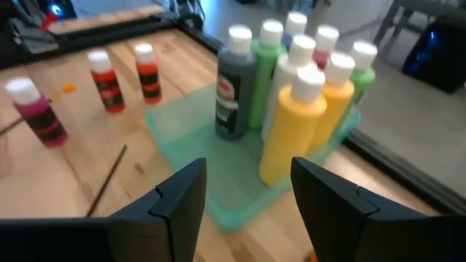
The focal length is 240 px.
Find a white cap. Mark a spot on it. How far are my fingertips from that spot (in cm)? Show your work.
Where the fingertips would meet: pixel (254, 168), depth ~ 10.9 cm
White cap: pixel (22, 89), depth ~ 27.7 cm
Forward = object depth - fingertip depth = 27.7 - 10.9 = 16.8 cm
Right of the fingertips ~ -25.8 cm
Down from the fingertips ~ -6.4 cm
Distance = sqrt(forward**2 + right**2 + down**2) = sqrt(16.8**2 + (-25.8)**2 + (-6.4)**2) = 31.4 cm
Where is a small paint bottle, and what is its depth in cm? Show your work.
Position in the image: (31, 104)
Edge pixels: (13, 79), (61, 145)
Size in pixels = sqrt((61 - 13)**2 + (145 - 79)**2) = 82 px
True size ~ 10.3 cm
Distance from the camera = focal length * true size / size in pixels = 240 * 10.3 / 82 = 30.1 cm
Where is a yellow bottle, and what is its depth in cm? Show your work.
Position in the image: (301, 104)
Edge pixels: (271, 121), (313, 133)
Size in pixels = sqrt((313 - 271)**2 + (133 - 121)**2) = 44 px
True size ~ 4.4 cm
Distance from the camera = focal length * true size / size in pixels = 240 * 4.4 / 44 = 24.0 cm
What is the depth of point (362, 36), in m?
2.717
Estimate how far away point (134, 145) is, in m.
0.354
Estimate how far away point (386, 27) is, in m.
2.444
